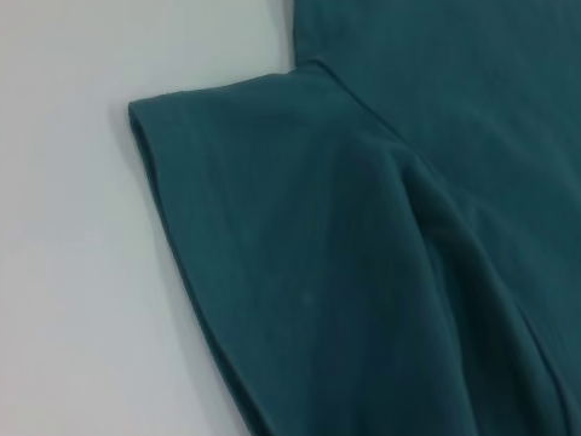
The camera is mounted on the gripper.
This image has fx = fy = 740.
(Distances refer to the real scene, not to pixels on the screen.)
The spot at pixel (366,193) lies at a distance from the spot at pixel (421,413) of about 8.0cm.
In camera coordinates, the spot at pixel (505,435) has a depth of 22.9cm.
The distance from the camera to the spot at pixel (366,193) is 26.2cm.
